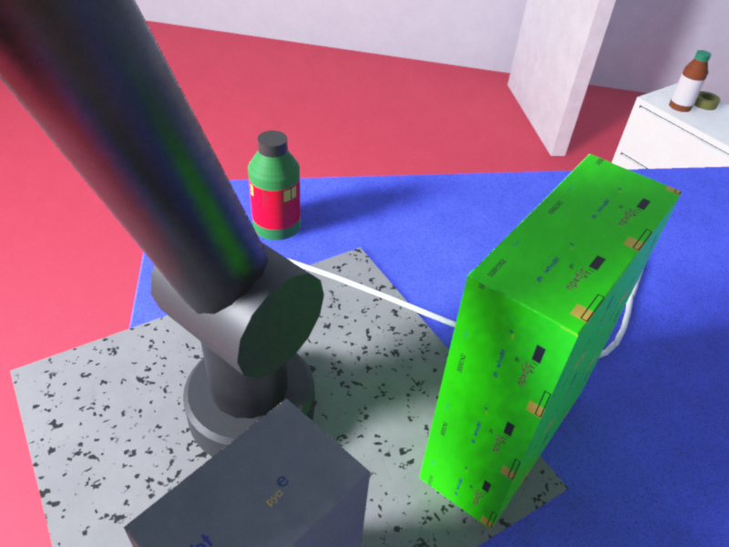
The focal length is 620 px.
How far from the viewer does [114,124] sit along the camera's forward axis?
0.25 m

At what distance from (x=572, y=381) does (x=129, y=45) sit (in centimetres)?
33.1

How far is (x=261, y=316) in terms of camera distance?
380 millimetres

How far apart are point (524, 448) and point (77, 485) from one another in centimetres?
32.8

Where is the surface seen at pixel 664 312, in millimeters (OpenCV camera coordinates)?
(307, 40, 637)

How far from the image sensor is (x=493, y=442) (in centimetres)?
39.9

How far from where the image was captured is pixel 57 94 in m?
0.23

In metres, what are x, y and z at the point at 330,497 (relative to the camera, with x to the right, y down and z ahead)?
(-0.016, 0.103, 0.288)

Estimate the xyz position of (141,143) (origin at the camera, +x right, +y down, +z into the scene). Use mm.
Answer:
(-95, -55, 265)

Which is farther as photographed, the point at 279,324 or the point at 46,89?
the point at 279,324

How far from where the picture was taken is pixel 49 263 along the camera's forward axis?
73.56 inches

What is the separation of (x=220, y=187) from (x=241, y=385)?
17.7cm

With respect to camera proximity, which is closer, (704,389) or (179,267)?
(179,267)

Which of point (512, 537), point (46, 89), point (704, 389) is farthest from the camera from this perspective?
point (704, 389)

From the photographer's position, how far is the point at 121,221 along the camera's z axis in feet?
1.03

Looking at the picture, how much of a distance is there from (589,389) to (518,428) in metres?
0.22

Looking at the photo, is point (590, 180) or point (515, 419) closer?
point (515, 419)

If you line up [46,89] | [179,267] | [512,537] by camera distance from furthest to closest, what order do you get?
[512,537] → [179,267] → [46,89]

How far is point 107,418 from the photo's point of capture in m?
0.51

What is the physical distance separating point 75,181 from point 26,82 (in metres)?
2.14

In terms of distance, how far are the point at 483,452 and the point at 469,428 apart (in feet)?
0.07

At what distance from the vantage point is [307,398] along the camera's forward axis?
49.2 cm

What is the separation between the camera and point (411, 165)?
235.8cm
